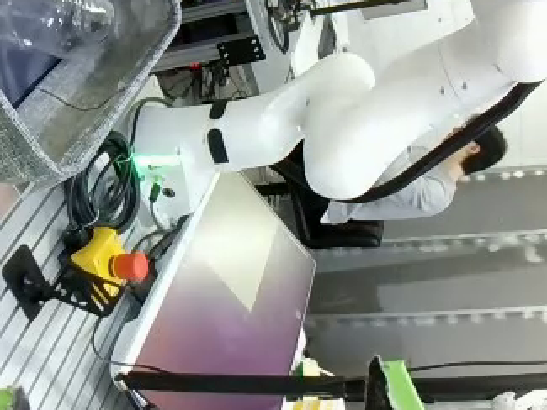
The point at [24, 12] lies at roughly 0.52m from the camera.
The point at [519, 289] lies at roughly 3.34m from the camera.
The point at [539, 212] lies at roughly 3.62m from the camera.
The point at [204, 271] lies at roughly 1.08m from the camera.
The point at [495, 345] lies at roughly 3.15m from the camera.
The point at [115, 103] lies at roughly 0.50m from the camera.
